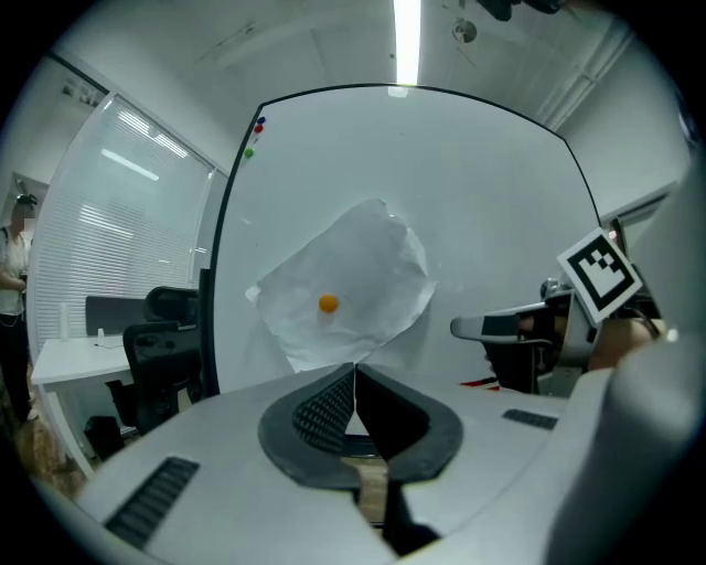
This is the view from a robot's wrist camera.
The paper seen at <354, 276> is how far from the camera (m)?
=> 0.265 m
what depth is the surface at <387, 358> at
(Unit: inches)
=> 9.9 in
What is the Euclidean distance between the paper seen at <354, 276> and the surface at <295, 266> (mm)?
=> 101 mm
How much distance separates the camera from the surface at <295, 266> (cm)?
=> 27.0 cm
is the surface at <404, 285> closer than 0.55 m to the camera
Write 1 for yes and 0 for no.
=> 1
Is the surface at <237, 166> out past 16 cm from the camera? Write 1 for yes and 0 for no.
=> 1
